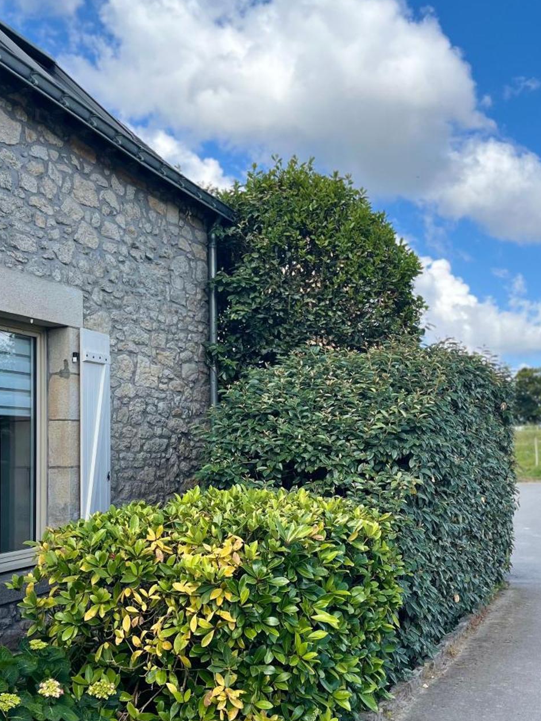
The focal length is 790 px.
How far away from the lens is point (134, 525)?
4152 mm

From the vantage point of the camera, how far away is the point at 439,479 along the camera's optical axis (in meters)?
6.42

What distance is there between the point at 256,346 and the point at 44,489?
3.27 metres

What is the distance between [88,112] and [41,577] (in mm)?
3477

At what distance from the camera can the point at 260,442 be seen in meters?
6.56

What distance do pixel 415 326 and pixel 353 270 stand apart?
4.06 ft

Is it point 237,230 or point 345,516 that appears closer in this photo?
point 345,516

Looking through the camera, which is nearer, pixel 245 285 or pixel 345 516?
pixel 345 516

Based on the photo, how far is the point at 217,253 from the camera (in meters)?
8.53

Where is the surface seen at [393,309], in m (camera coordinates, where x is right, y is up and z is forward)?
(1.43, 0.58, 9.34)

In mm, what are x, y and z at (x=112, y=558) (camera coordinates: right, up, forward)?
(-830, -1042, 4032)

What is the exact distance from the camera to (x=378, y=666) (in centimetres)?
471

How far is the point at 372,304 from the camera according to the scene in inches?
359

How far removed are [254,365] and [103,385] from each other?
97.6 inches

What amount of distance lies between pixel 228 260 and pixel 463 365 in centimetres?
284

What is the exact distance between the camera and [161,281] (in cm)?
723

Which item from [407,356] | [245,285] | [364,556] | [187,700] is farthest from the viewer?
[245,285]

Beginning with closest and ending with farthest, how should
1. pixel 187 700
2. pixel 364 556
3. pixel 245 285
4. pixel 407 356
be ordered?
pixel 187 700 < pixel 364 556 < pixel 407 356 < pixel 245 285

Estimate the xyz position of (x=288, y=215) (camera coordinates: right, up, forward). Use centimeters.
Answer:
(19, 158, 872)

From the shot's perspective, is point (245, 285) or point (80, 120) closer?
point (80, 120)

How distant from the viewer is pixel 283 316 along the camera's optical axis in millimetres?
8598

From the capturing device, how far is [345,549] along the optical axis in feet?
15.3

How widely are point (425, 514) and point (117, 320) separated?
2.92 m
